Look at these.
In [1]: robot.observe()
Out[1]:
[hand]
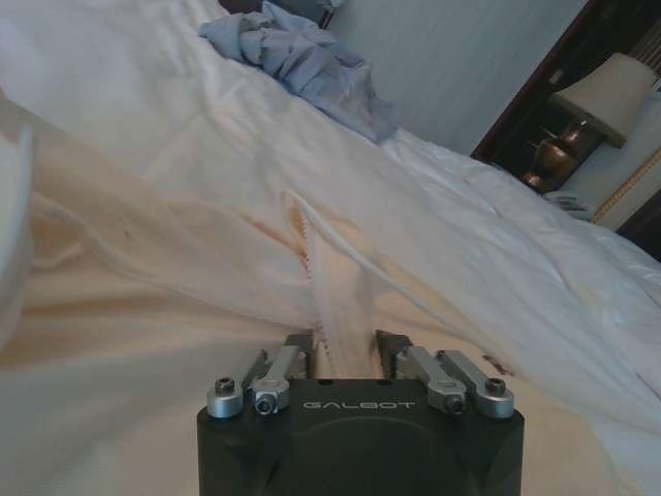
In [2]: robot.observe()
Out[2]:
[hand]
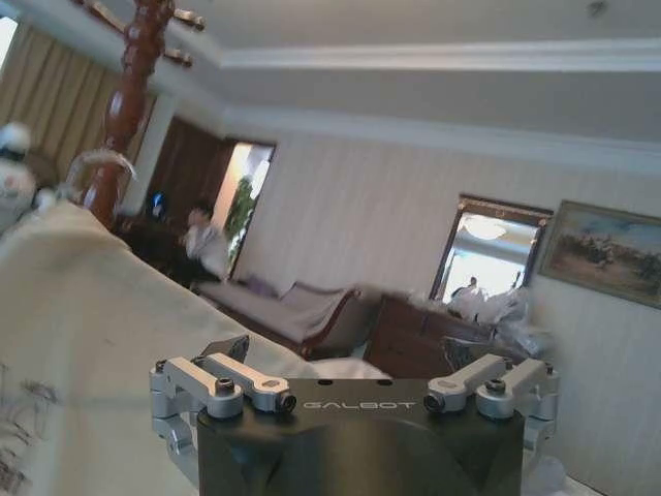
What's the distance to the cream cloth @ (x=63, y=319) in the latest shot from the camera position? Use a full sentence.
In camera coordinates, the cream cloth @ (x=63, y=319) in the latest shot has a depth of 30.4 cm.
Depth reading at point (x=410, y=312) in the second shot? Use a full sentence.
Judging by eye, point (x=410, y=312) in the second shot is 312.1 cm from the camera.
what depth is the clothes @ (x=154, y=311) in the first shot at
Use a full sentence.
The image puts the clothes @ (x=154, y=311) in the first shot at a depth of 19.3 cm.
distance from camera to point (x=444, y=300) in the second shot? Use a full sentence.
Point (x=444, y=300) in the second shot has a depth from the camera of 343.4 cm.
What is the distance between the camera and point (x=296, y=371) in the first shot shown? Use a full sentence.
The scene depth at point (x=296, y=371) in the first shot shown is 14.9 cm.
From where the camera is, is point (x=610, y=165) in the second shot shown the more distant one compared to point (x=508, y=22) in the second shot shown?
yes
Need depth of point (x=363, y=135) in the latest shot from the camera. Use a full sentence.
The image puts point (x=363, y=135) in the latest shot at a depth of 425.9 cm.
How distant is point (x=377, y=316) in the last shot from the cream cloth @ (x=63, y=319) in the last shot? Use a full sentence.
The direct distance between the cream cloth @ (x=63, y=319) in the last shot and point (x=377, y=316) in the last shot works out to 342.5 cm.
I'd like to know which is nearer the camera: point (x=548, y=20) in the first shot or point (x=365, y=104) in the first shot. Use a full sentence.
Between point (x=548, y=20) in the first shot and point (x=365, y=104) in the first shot, the lens is nearest to point (x=365, y=104) in the first shot.
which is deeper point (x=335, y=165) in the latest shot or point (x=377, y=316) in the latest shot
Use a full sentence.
Looking at point (x=335, y=165) in the latest shot and point (x=377, y=316) in the latest shot, the one further back is point (x=335, y=165) in the latest shot.
